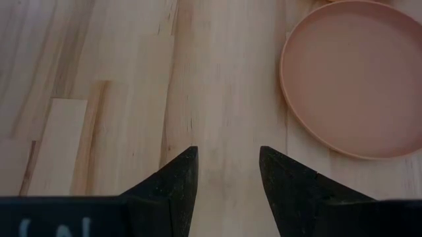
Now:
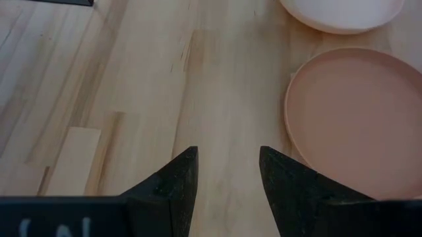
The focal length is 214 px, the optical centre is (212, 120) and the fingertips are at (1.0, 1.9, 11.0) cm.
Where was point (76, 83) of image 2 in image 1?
[56, 50]
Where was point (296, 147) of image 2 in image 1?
[295, 112]
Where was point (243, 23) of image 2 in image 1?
out of view
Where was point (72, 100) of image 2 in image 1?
[52, 69]
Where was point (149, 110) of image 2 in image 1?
[137, 78]
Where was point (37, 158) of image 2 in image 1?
[21, 132]
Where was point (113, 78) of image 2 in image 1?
[96, 44]
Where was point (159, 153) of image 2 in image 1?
[151, 121]
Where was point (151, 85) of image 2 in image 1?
[137, 50]
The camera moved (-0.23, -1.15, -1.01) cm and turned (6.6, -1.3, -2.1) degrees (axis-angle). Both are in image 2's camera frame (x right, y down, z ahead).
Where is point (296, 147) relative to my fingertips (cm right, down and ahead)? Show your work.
Same point in image 1: (295, 112)
Lens distortion: small
Corrected for the turn = (295, 112) rotated by (-6.6, 1.3, 2.1) degrees = (301, 140)
Disparity in y = 140 - 147 = -7 px, too small to triangulate
Depth by eye ≈ 23.1 cm
Right of the camera = (x - centre x) * depth / focal length = (296 - 212) * 23.1 / 214 = 9.1 cm
Down from the camera = (y - centre y) * depth / focal length = (147 - 120) * 23.1 / 214 = 2.9 cm
From the fingertips = (right, down, depth) - fingertips = (9.1, 2.9, 23.1) - (1.0, 1.9, 11.0) = (8.1, 1.0, 12.1) cm
Between the fingers? no
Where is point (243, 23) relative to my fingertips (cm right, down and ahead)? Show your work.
Same point in image 1: out of view, so can't triangulate
Depth by eye ≈ 31.1 cm
Right of the camera ≈ 4.5 cm
Down from the camera ≈ -14.3 cm
From the fingertips = (right, down, depth) - fingertips = (4.5, -14.3, 31.1) - (1.0, 1.9, 11.0) = (3.5, -16.2, 20.1) cm
Between the fingers? no
